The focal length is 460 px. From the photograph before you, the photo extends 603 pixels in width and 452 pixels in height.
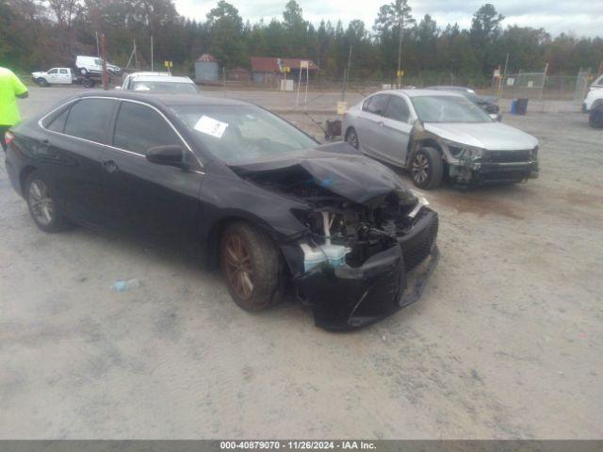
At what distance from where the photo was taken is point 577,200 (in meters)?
7.23

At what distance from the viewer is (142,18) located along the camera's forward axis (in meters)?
70.7

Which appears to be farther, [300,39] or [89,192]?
[300,39]

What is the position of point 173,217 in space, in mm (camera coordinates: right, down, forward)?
(-1075, -75, 3887)

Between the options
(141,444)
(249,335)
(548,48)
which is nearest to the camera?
(141,444)

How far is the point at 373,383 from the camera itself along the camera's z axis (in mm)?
2889

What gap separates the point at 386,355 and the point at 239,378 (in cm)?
101

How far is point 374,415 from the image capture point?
2.62m

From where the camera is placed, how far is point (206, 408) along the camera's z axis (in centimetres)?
267

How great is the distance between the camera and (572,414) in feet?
8.71

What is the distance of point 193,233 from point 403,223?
174 centimetres

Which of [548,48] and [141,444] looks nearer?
[141,444]

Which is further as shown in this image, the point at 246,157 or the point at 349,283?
the point at 246,157

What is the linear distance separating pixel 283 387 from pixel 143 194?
2.14m

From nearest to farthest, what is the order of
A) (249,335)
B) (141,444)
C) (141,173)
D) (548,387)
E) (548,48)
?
1. (141,444)
2. (548,387)
3. (249,335)
4. (141,173)
5. (548,48)

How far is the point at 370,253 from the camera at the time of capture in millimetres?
3387

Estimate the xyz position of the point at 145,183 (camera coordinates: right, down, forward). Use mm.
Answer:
(-1348, -371, 3988)

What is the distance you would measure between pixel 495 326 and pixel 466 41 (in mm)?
79831

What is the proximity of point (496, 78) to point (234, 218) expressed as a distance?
121ft

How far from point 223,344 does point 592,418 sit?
2.32m

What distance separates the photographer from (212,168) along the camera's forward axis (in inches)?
145

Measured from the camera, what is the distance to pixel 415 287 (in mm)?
3709

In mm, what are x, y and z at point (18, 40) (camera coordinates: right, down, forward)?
(-31561, -20638, 51438)
